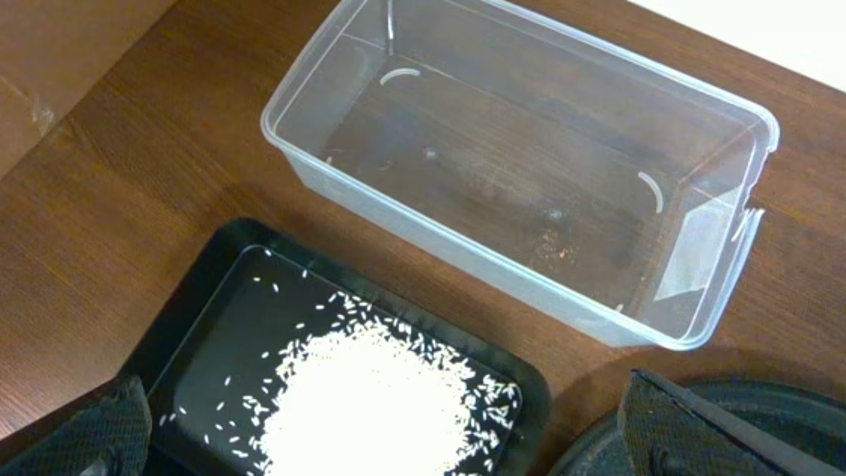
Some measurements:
forward distance from the jaw tips along the gripper's axis to the black tray at pixel (228, 321) (cm)	24.3
the black tray at pixel (228, 321) lateral offset from jaws (cm; use signs: + is left)	+12.7
